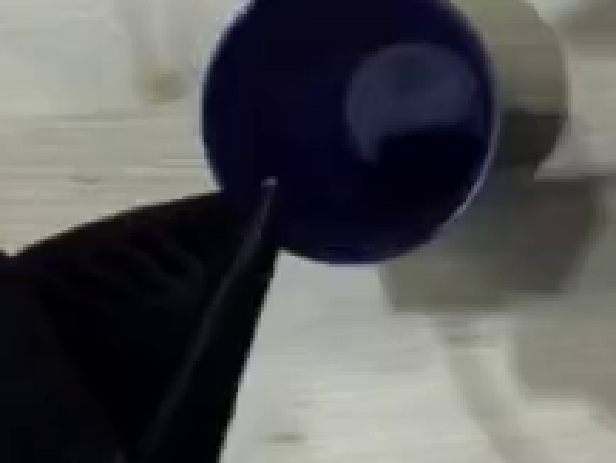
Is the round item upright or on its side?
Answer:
Upright
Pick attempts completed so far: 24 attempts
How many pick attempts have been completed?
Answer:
24 attempts
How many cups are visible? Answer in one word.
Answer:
One
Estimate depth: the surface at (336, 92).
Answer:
Approx. 34.6 cm.
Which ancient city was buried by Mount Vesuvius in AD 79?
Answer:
Pompeii was buried by the eruption of Mount Vesuvius in AD 79.
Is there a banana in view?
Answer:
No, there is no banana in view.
